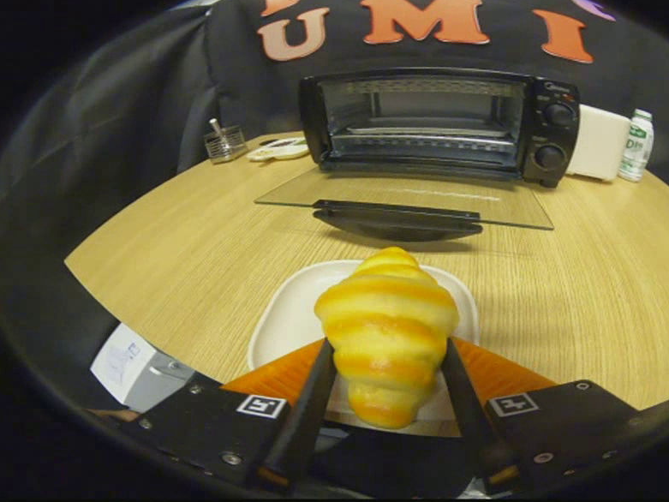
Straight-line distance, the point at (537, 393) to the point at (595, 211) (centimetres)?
35.0 centimeters.
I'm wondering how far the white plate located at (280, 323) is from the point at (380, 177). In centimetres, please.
32.1 centimeters.
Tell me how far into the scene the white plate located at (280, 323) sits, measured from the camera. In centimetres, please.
19.5 centimeters.
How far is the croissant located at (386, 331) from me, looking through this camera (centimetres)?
11.5 centimeters.
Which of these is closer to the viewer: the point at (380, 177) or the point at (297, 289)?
The point at (297, 289).
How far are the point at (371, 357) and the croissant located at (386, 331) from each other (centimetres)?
1.5 centimeters.
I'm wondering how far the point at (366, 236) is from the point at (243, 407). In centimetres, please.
21.7 centimeters.
